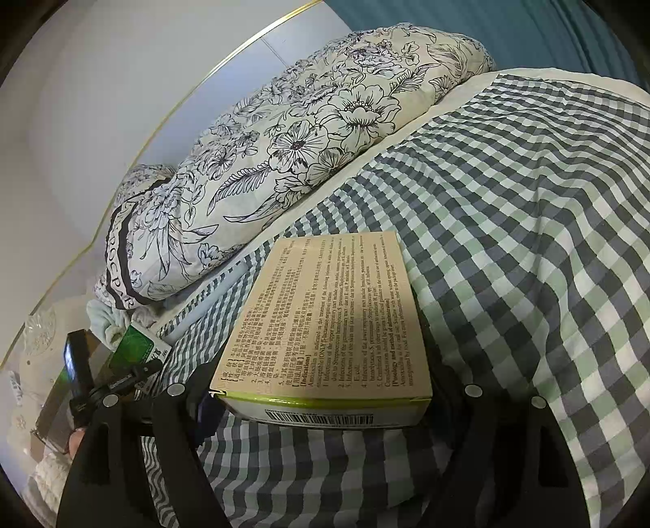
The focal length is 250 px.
camera-to-checked bedspread at (528, 243) distance	93 millimetres
depth to the beige medicine box at (329, 325)	103 millimetres
the green box at (140, 345) or the surface at (156, 179) in front	the green box at (140, 345)
the surface at (243, 148) distance from viewpoint	385 millimetres
lens-to-surface at (406, 426) distance	81 millimetres
